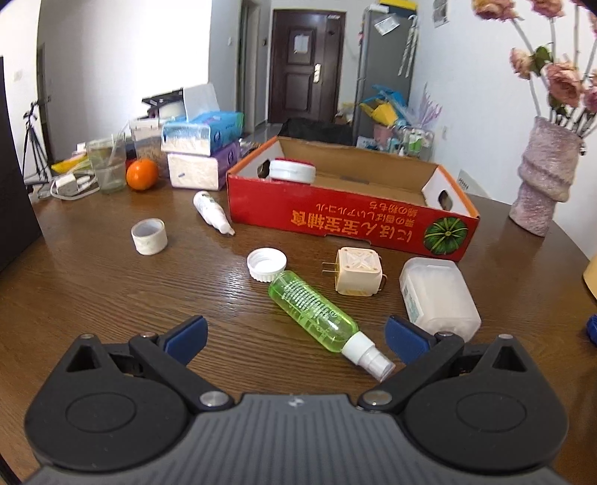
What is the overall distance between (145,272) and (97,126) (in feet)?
12.038

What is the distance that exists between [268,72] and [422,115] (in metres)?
3.070

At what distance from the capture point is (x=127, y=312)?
23.8cm

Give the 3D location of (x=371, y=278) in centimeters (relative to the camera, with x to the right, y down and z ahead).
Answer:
(7.3, 2.9, 26.9)

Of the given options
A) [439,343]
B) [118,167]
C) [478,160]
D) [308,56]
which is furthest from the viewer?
[308,56]

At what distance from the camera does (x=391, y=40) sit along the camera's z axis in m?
2.173

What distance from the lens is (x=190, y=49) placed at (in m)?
2.062

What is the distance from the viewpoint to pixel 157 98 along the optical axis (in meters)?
0.455

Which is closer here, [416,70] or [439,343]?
[439,343]

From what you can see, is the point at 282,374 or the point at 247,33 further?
the point at 247,33

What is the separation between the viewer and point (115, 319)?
0.230 meters

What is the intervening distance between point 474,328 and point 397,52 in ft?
10.061

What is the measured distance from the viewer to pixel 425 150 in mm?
1850

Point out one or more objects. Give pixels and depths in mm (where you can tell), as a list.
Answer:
- white cap [266, 264]: 294 mm
- pink vase [544, 175]
- red cardboard box [346, 220]: 343 mm
- green spray bottle [316, 310]: 228 mm
- tape roll [149, 236]: 304 mm
- clear plastic box [438, 295]

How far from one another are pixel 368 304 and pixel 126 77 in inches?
134.15

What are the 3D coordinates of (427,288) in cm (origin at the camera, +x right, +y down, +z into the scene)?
(12.2, 3.7, 24.0)

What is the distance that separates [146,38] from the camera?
1.971m

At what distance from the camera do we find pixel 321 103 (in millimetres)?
4233
